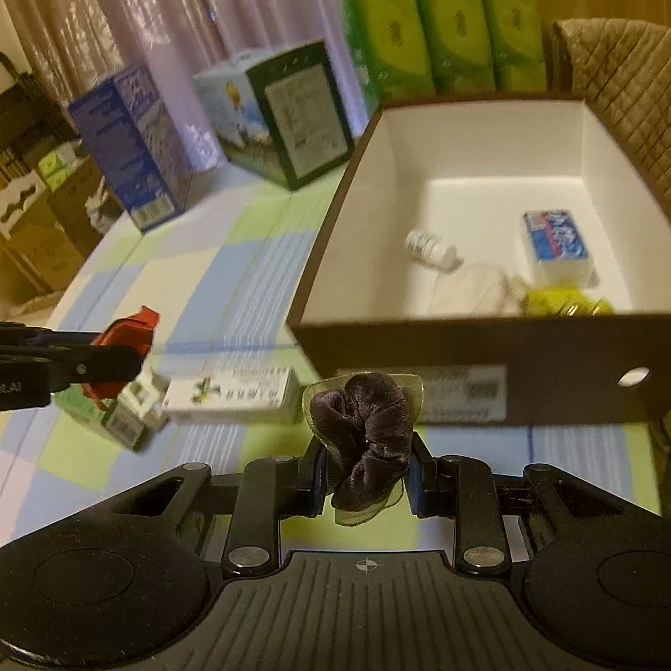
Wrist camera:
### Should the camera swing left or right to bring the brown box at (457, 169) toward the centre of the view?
Right

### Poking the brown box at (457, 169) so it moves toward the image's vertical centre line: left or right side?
Right

